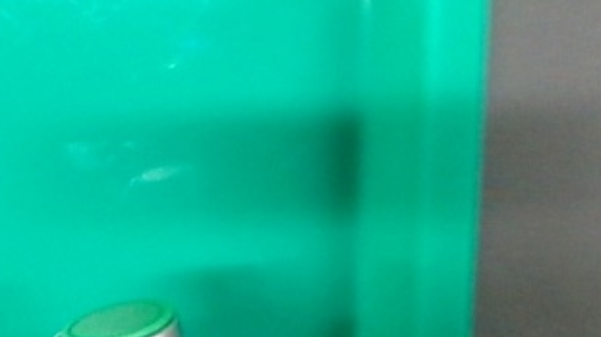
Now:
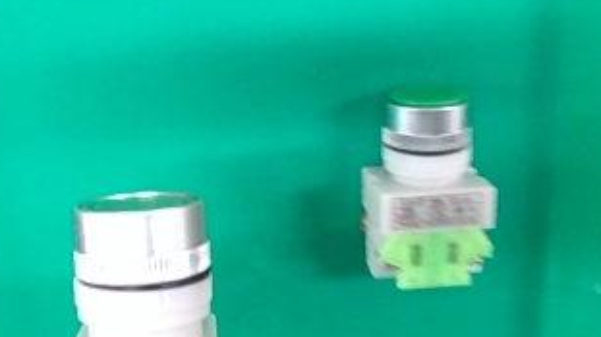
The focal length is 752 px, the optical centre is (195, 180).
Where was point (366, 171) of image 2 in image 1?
hidden
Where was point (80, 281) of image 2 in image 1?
moved
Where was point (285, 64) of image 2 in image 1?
[45, 193]
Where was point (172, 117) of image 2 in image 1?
out of view
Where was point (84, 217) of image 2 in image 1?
moved
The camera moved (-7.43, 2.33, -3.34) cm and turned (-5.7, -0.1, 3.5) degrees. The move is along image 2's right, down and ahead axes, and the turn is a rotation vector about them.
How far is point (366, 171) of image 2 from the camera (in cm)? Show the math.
Match in image 1: hidden, so can't triangulate
Estimated depth ~ 25.7 cm
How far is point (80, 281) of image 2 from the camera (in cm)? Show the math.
Match in image 1: it moved, so can't triangulate
Estimated depth ~ 14.9 cm
